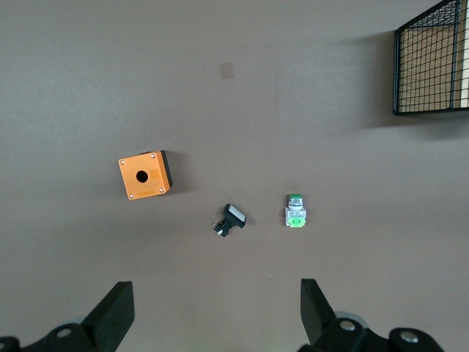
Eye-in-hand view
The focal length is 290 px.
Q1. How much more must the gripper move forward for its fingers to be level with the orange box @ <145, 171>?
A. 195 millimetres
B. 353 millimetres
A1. B

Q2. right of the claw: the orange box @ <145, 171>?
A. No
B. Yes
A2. A

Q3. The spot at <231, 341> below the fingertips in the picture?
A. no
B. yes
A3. B

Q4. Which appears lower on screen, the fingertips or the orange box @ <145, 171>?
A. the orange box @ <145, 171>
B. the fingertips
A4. B

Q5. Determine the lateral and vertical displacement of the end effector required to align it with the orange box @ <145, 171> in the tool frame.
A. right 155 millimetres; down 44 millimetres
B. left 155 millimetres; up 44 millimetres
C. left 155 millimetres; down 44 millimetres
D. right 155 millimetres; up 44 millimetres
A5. B

